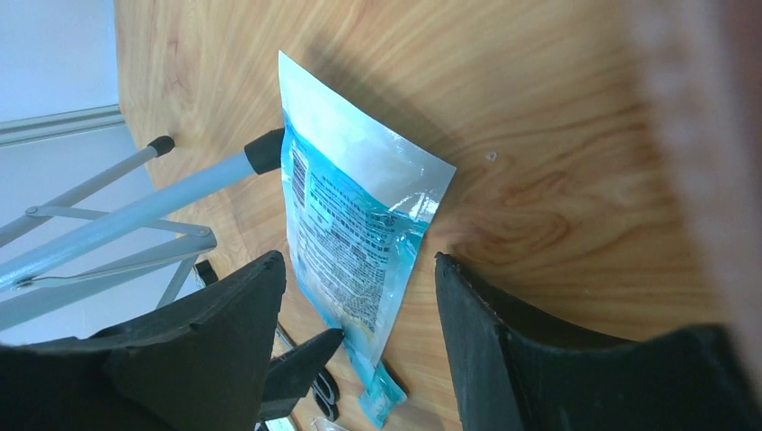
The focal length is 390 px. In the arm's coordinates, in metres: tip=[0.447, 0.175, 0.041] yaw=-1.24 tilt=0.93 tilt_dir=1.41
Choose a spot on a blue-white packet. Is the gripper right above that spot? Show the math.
Blue-white packet: at (366, 183)
Spot straight below the gripper: (397, 243)
Offset right in the picture: about -0.012 m
Offset up in the picture: about 0.024 m
Picture right, in the arm's axes = (cos(yaw), sin(yaw)) = (cos(-1.24), sin(-1.24)) = (0.325, -0.946)
Picture up, in the arm's axes = (-sin(yaw), cos(yaw)) = (0.946, 0.325)
Move = offset right * picture right + offset up * picture up = -0.012 * (0.325, -0.946) + 0.024 * (0.946, 0.325) = (0.019, 0.019) m
New position = tip + move = (0.447, 0.175) + (0.019, 0.019) = (0.466, 0.194) m
Distance to move = sqrt(0.019^2 + 0.019^2) = 0.027 m
Lined up (within 0.02 m)? 0.027 >= 0.02, so no
